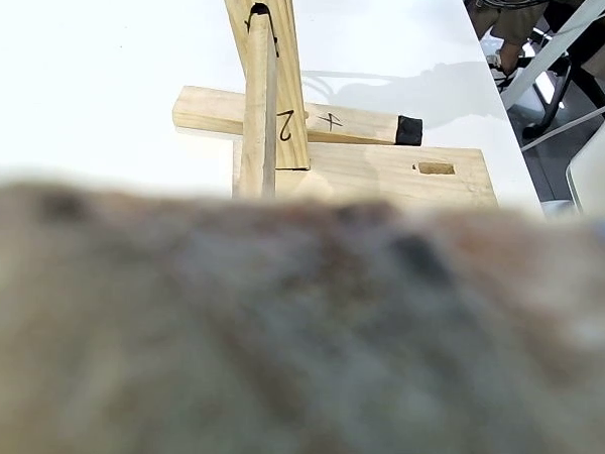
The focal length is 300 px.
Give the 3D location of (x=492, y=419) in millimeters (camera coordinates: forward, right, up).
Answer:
(76, 49, -49)

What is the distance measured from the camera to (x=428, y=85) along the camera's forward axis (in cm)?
37.7

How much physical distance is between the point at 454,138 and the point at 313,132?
168 mm

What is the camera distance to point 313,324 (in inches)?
3.40

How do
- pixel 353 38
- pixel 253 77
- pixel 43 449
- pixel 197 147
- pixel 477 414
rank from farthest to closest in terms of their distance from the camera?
pixel 353 38
pixel 197 147
pixel 253 77
pixel 477 414
pixel 43 449

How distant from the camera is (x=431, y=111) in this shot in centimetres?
36.1

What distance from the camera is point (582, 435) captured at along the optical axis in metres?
0.08

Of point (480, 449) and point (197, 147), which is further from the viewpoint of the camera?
point (197, 147)

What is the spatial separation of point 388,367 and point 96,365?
7.0 centimetres

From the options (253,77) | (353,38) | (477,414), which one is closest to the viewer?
(477,414)

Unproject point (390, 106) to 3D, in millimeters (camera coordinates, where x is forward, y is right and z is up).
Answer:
(355, 99, 135)

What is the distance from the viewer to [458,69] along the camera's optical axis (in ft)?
1.30

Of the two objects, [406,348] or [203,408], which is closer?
[203,408]

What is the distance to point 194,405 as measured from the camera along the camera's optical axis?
2.34 inches

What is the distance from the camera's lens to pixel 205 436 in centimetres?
5.5

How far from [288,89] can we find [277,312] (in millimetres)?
152

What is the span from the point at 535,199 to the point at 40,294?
40.9cm

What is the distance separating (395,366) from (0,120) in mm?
380

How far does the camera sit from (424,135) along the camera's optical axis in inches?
13.55

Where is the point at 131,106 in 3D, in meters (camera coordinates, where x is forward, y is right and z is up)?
(0.303, -0.165, 0.116)

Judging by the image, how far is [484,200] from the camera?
0.30 m

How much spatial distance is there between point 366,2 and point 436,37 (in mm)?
102

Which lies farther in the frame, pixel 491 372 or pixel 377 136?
pixel 377 136
